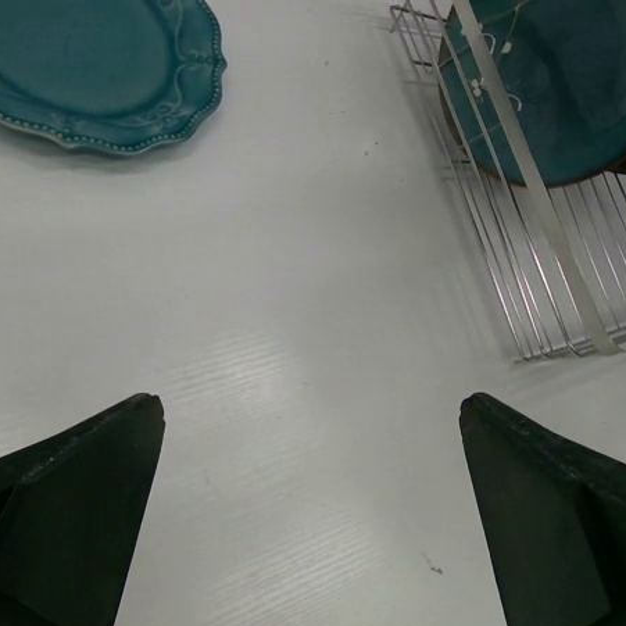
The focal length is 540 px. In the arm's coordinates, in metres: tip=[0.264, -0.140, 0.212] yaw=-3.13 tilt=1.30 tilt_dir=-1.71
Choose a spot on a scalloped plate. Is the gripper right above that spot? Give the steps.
Scalloped plate: at (117, 77)
Going straight down, the gripper lands at: (158, 481)
Offset right in the picture ≈ -0.060 m
Offset up in the picture ≈ 0.265 m
Picture right, in the arm's axes = (cos(yaw), sin(yaw)) = (cos(-3.13), sin(-3.13)) = (-1.000, -0.012)
Picture up, in the arm's axes = (-sin(yaw), cos(yaw)) = (0.012, -1.000)
Move = offset right × picture right + offset up × picture up = -0.060 × (-1.000, -0.012) + 0.265 × (0.012, -1.000) = (0.063, -0.264) m
Target = tip + move = (0.264, -0.140) + (0.063, -0.264) = (0.327, -0.404) m
Length of the move = √(0.063² + (-0.264)²) = 0.271 m
Lined up (within 0.02 m)? 0.271 ≥ 0.02, so no
